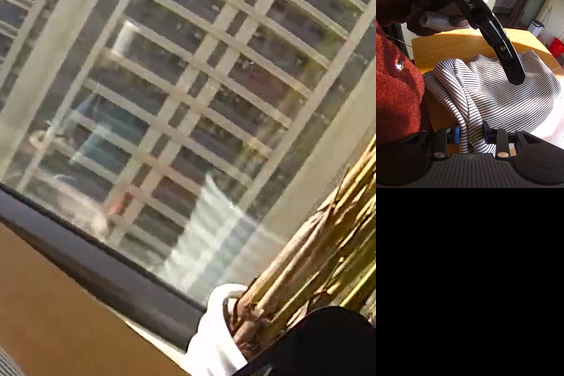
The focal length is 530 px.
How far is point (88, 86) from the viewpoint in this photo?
42.28 inches

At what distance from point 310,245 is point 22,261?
18.37 inches

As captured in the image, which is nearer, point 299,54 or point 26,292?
point 26,292

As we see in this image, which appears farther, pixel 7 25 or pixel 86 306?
pixel 7 25

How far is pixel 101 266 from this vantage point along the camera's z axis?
113.3cm

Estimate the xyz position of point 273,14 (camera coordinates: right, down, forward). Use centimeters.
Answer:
(18.6, -35.5, 103.1)

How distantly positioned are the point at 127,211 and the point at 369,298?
609mm

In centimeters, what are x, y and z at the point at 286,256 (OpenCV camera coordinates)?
(14.4, 9.4, 75.3)

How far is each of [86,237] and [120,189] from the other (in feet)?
0.45

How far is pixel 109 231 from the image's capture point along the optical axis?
1.17m

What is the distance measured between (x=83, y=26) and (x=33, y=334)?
848 mm

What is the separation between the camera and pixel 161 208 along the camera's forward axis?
45.18 inches

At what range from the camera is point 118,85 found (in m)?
1.07

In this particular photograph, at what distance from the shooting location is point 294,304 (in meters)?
0.73

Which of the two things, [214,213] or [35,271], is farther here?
[214,213]

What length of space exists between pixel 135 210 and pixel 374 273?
1.976 ft

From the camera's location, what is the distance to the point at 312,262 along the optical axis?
73.5cm

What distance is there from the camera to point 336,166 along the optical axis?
3.631 ft

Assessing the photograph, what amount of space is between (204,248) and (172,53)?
42.5 centimetres

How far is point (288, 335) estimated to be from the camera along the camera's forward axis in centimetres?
18.9

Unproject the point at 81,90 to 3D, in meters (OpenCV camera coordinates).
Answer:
(-0.214, -0.207, 1.076)
